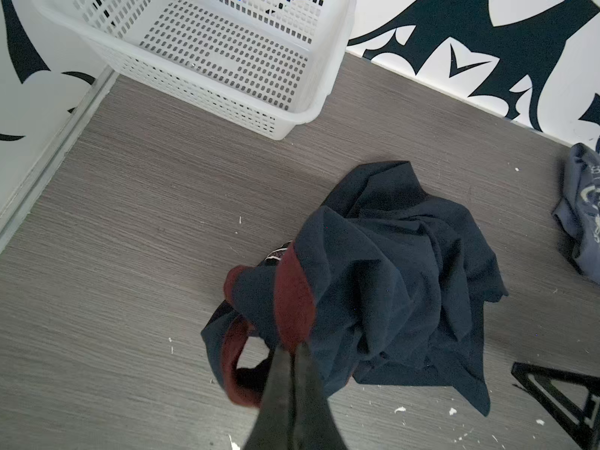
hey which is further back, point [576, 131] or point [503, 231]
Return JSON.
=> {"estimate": "point [576, 131]"}
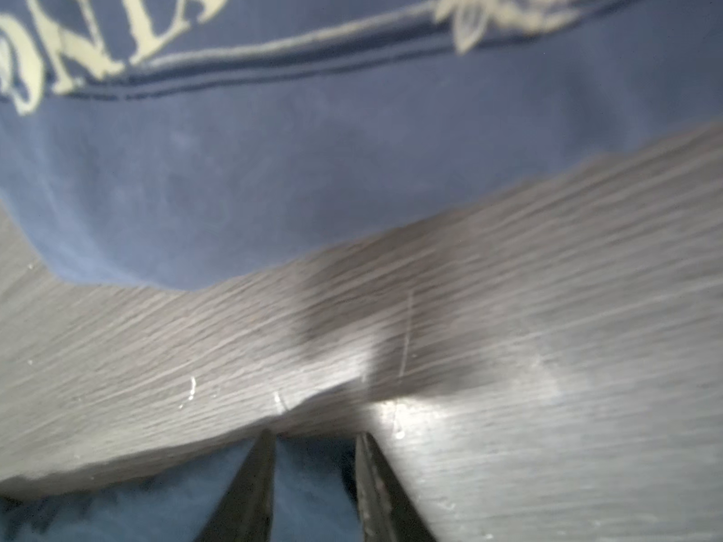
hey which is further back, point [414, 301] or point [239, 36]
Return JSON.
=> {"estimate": "point [414, 301]"}
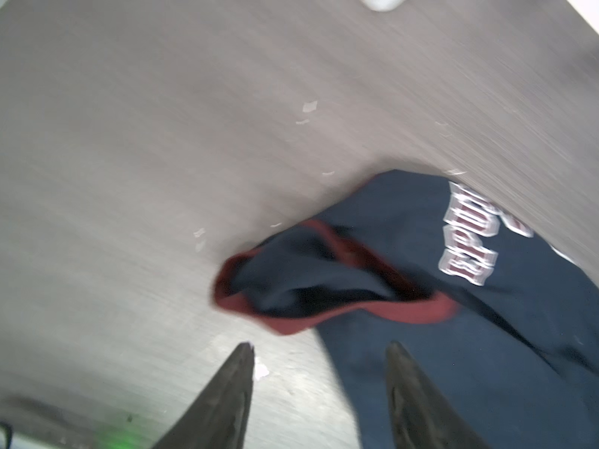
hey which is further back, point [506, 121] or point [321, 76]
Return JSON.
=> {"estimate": "point [506, 121]"}
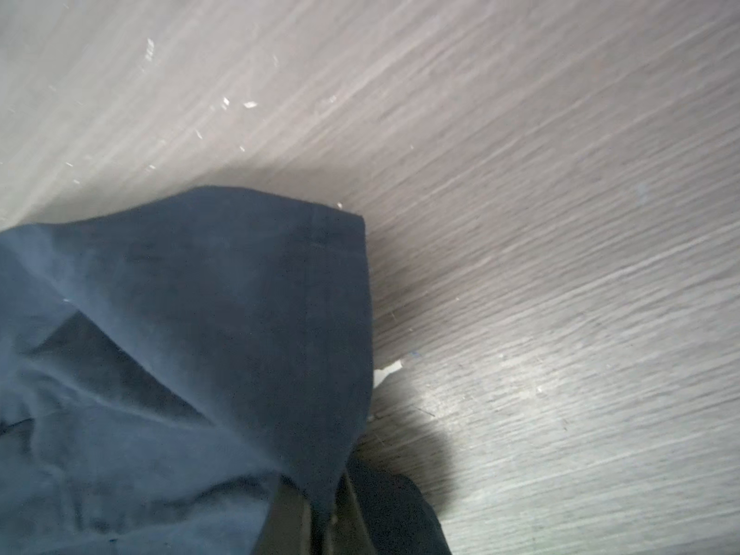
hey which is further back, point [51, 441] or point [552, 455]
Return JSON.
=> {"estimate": "point [51, 441]"}
